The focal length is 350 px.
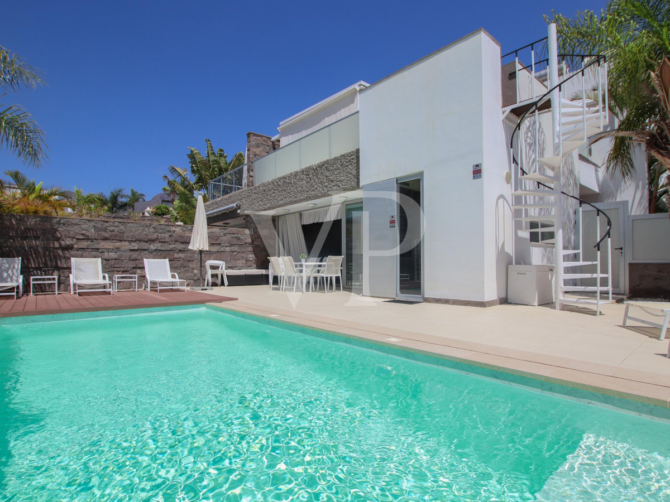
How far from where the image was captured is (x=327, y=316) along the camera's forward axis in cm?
523

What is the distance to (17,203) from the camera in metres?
10.4

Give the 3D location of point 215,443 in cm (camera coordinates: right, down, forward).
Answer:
(-70, 113, 206)

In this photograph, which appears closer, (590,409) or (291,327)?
(590,409)

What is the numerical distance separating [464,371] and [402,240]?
4655 millimetres

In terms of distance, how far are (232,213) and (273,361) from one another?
36.2 feet

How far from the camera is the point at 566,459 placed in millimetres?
1844

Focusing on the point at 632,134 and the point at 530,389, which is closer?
the point at 530,389

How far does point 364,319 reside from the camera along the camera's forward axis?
194 inches

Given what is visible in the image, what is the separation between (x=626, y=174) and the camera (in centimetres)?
931

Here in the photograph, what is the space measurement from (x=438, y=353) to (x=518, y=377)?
68cm

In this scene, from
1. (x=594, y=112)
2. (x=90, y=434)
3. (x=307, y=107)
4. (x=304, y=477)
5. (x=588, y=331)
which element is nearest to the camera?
(x=304, y=477)

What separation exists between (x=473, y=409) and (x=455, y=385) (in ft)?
1.21

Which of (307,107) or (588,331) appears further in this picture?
(307,107)

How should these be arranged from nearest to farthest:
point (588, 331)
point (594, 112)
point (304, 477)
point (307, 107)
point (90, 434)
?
1. point (304, 477)
2. point (90, 434)
3. point (588, 331)
4. point (594, 112)
5. point (307, 107)

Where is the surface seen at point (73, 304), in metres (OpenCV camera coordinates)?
(-4.82, 0.99, 6.46)

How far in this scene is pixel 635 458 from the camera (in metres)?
1.79

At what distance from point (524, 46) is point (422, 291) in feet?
16.5

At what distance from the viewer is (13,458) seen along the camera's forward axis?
1.90m

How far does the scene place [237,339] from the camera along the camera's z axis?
470 cm

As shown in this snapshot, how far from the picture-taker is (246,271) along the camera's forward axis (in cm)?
1178

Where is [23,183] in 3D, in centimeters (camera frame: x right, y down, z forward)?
(-1576, -340, 1770)

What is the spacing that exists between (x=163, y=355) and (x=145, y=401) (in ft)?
4.43
